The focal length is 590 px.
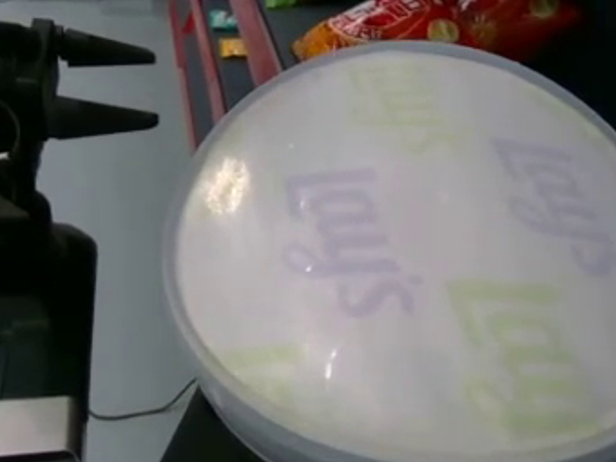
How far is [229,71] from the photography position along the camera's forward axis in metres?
1.379

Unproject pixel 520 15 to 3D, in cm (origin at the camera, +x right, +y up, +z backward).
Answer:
(21.5, 21.7, -59.5)

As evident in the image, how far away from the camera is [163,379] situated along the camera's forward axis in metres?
1.336

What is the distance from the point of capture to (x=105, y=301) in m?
1.495

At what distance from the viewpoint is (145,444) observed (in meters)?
1.224

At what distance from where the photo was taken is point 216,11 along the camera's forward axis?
1.643 m

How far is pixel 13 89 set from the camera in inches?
15.49

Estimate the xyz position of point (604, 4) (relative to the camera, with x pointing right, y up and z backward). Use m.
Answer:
(0.290, 0.222, -0.573)

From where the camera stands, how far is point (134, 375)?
1.346 meters

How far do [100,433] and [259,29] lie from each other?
92.0 centimetres

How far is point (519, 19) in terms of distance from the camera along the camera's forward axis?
596 mm

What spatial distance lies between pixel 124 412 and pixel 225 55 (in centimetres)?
85.3

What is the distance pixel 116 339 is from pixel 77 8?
1828mm

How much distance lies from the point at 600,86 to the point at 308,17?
0.370m

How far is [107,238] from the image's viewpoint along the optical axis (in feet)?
5.455

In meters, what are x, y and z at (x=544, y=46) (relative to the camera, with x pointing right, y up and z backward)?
(0.246, 0.192, -0.612)

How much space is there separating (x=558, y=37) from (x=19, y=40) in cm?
51.5
